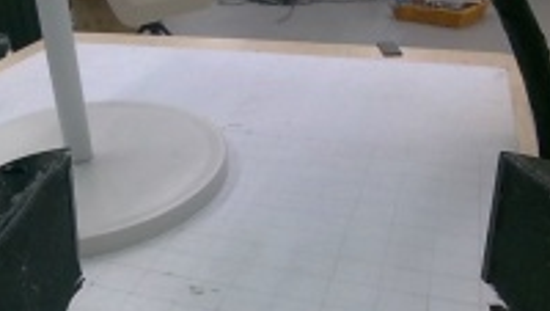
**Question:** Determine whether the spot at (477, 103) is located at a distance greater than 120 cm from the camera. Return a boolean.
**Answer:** false

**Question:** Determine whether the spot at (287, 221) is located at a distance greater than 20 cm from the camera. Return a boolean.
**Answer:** true

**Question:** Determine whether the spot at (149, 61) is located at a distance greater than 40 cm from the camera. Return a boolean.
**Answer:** true

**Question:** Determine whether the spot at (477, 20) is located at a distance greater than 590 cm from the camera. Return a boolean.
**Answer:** false

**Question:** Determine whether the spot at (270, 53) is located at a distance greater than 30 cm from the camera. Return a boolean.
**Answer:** true

